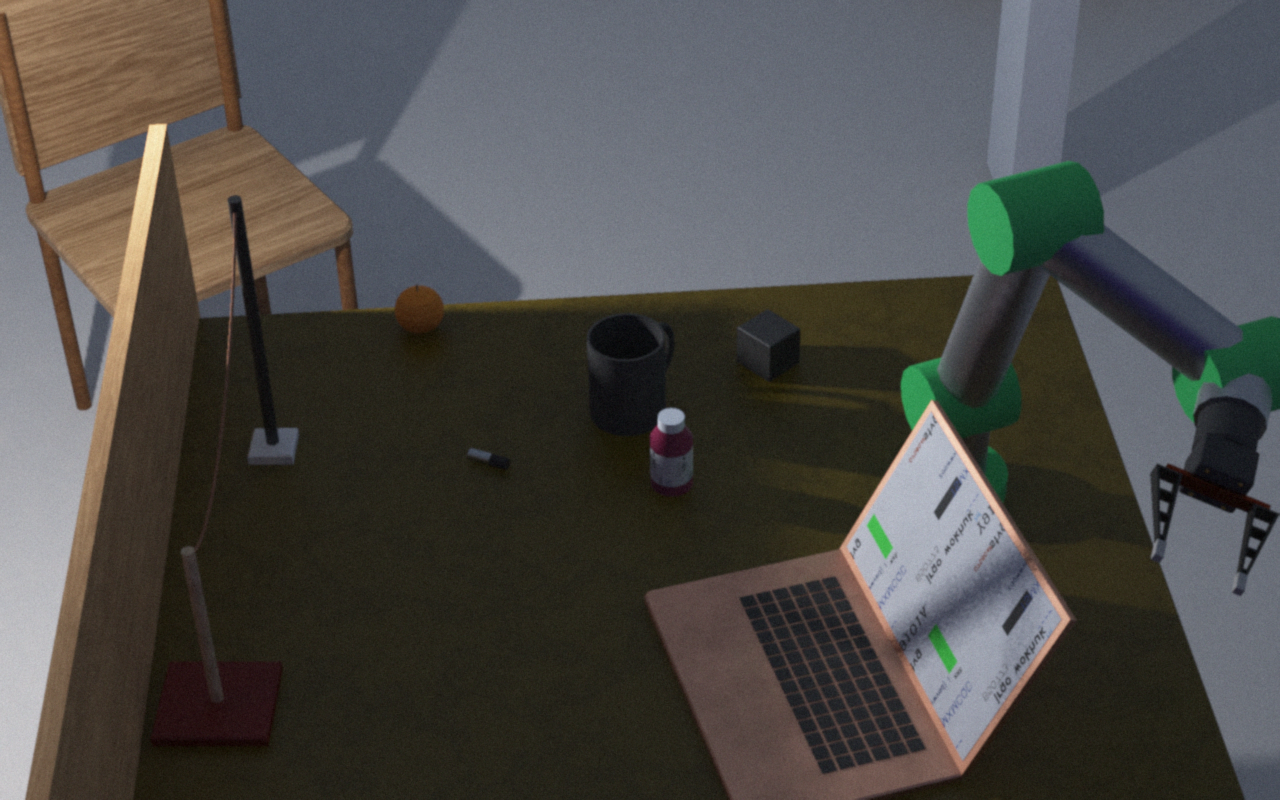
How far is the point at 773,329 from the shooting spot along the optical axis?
8.985 feet

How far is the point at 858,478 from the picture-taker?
8.554 ft

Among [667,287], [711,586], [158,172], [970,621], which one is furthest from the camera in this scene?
[667,287]

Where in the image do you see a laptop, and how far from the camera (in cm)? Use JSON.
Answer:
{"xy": [870, 640], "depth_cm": 238.7}

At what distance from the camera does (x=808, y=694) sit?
2.33 meters

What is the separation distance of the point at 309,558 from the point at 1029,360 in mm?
916

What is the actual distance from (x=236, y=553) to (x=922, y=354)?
2.869ft

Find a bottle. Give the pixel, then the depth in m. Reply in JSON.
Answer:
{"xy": [671, 454], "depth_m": 2.548}

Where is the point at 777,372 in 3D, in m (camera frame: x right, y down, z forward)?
(0.168, -0.034, 2.749)

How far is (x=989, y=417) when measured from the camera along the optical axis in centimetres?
246.7

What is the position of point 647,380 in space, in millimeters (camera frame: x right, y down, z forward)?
(9, -23, 2629)

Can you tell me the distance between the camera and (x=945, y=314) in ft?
9.34

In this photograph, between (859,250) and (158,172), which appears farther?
(859,250)

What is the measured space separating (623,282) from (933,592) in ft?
7.09

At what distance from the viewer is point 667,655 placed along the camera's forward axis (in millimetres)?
2386

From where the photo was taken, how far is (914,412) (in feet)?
8.21

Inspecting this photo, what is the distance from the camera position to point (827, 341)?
2.81 m

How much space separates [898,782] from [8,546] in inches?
83.31

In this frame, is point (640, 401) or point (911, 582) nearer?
point (911, 582)
